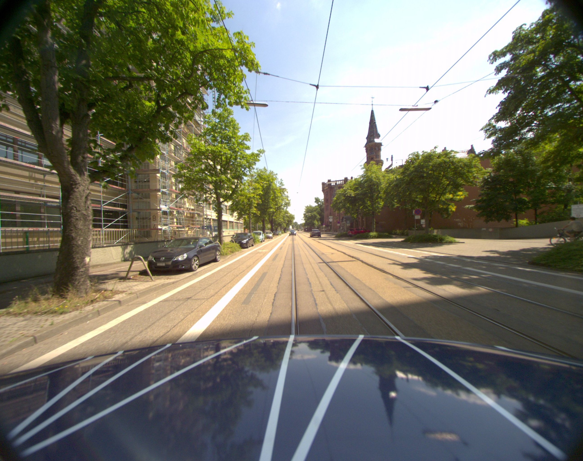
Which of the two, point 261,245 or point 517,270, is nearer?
point 517,270

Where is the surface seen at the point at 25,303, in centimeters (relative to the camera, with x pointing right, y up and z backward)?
(-622, -166, -477)

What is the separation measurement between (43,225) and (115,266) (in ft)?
35.3

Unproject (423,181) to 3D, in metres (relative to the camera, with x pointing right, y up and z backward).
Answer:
(10.60, 4.14, -16.61)

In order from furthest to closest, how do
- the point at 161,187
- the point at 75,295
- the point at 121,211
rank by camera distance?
the point at 161,187 > the point at 121,211 > the point at 75,295

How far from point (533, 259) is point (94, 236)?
29886mm

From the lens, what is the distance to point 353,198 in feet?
100

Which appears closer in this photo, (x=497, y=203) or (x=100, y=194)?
(x=100, y=194)

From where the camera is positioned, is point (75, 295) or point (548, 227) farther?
point (548, 227)

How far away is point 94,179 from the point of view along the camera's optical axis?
5179 millimetres

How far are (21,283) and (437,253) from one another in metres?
18.4

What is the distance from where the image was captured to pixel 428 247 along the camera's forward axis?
15.5 meters

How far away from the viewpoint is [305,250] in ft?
51.6

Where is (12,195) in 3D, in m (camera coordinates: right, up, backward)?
(-18.81, 2.53, -13.72)

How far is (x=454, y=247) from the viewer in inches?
558

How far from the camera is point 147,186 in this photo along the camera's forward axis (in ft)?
73.3

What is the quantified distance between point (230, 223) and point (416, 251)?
172ft

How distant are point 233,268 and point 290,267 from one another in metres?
2.71

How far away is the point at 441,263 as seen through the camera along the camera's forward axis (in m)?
8.97

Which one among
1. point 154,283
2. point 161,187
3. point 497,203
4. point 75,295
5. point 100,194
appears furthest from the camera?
point 497,203

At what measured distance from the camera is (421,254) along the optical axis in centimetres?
1190

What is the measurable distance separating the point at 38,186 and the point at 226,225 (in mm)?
41324

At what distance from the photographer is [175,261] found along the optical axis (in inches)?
310
